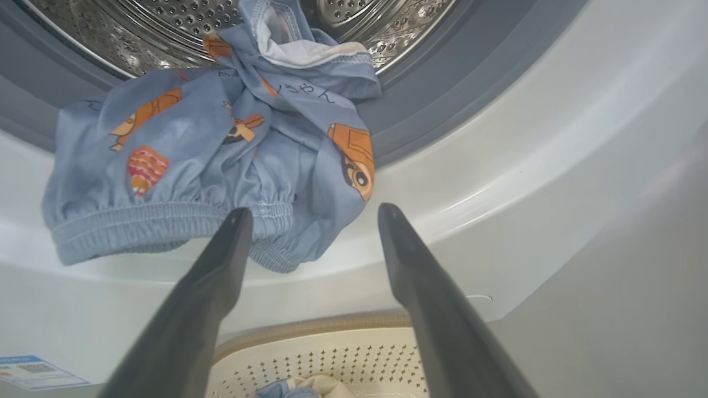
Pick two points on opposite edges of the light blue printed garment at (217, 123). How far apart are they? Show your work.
True size ~ 16.0 cm
Endpoints: (57, 118), (368, 129)
Apparent size = sqrt((368 - 57)**2 + (129 - 118)**2) = 311 px
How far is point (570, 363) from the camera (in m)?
0.42
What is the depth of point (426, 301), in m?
0.07
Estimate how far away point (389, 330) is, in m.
0.32
